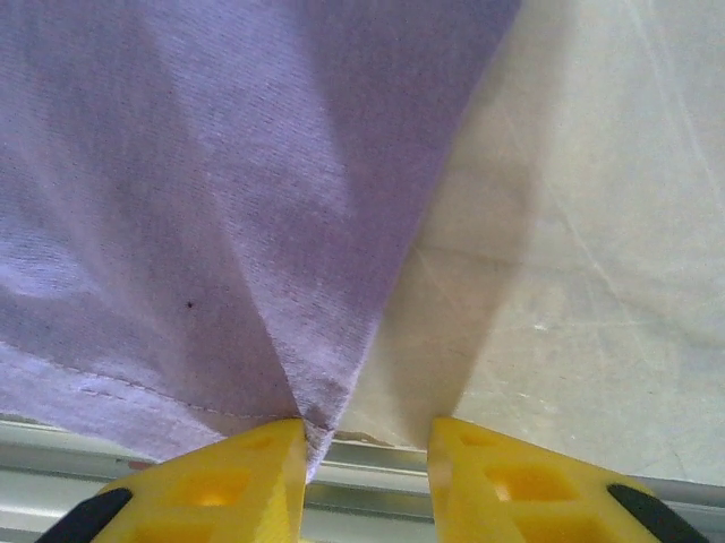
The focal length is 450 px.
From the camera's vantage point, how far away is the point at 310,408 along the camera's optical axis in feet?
0.297

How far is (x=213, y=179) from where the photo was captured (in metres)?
0.069

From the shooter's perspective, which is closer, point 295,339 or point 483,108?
point 483,108

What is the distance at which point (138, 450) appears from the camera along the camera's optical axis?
0.325 ft

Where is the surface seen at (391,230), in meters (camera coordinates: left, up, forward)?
(-0.005, 0.007, 0.071)

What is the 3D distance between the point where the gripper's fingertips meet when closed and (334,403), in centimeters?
1.1

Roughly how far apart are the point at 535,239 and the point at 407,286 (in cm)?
2.2

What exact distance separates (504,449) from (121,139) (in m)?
0.078

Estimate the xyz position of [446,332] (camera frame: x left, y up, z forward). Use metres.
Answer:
(-0.016, -0.011, 0.080)

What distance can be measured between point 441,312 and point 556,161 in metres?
0.031

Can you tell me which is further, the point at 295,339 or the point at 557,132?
the point at 295,339

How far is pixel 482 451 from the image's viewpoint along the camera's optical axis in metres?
0.073

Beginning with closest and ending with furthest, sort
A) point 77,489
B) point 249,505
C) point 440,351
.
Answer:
point 249,505
point 440,351
point 77,489

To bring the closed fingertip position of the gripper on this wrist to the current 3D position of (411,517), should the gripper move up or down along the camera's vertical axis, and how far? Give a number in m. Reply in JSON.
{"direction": "down", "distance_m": 0.027}

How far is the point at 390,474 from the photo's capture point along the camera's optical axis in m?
0.107

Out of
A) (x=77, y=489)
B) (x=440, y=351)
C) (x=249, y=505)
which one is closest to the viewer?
(x=249, y=505)

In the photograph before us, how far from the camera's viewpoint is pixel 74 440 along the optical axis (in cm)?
11.2

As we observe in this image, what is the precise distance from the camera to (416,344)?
0.269ft

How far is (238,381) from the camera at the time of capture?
88 millimetres

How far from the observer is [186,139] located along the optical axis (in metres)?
0.066

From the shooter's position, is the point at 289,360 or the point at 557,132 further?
the point at 289,360

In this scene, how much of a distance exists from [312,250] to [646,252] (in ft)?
0.176

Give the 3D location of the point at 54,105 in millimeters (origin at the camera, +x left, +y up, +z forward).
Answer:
(45, 25, 65)

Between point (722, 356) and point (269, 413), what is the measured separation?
8.5cm

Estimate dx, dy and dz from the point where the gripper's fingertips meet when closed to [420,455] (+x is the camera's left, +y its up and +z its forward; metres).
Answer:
(-0.013, -0.006, 0.007)

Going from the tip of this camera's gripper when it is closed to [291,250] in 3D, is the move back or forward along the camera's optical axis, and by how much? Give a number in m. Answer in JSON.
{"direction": "back", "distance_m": 0.019}

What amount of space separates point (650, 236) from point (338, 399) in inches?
2.45
